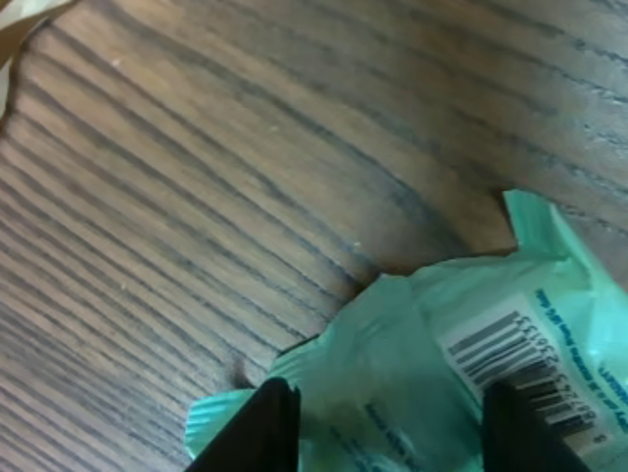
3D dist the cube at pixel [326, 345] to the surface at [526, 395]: Cube not found.
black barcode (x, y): [529, 363]
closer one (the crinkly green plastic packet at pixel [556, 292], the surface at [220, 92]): The crinkly green plastic packet at pixel [556, 292].
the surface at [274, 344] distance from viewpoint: 116 mm.
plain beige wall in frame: No.
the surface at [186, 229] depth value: 117 mm.
